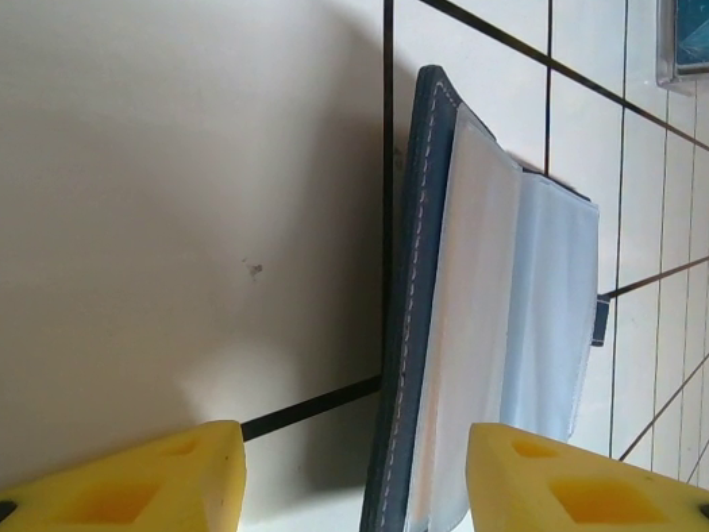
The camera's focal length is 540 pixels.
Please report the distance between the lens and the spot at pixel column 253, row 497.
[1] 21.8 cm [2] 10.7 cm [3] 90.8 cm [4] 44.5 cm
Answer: 2
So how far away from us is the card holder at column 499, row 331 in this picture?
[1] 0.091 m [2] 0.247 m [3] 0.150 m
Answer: 3
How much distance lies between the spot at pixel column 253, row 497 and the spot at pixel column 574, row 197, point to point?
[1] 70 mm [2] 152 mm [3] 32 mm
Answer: 2
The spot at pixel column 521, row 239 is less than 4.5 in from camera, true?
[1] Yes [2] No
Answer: 2
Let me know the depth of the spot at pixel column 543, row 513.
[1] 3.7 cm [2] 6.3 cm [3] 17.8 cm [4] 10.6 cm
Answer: 2
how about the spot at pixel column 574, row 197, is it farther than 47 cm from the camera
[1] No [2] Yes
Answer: 1
